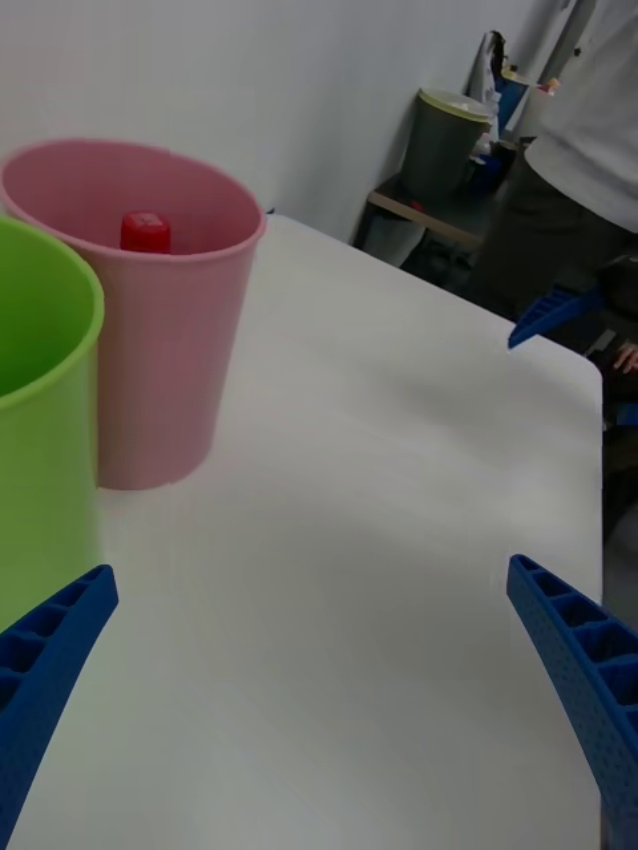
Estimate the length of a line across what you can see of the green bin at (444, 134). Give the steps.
True span ≈ 16.7 cm
Opposite edges: (409, 140), (469, 153)
Span in the image = √((469 − 409)² + (153 − 140)²) = 61 px
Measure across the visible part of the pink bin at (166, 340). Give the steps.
True span ≈ 24.1 cm
Opposite edges: (110, 142), (212, 436)
Span in the image = √((212 − 110)² + (436 − 142)²) = 311 px
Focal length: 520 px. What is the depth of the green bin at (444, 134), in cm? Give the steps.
Distance from the camera = focal length × true span / span in the image = 520 × 16.7 / 61 = 142.4 cm
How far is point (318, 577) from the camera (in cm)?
42.8
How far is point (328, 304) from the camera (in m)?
0.727
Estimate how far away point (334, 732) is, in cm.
34.8
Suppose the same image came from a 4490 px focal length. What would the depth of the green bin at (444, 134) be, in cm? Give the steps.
Distance from the camera = focal length × true span / span in the image = 4490 × 16.7 / 61 = 1229.2 cm
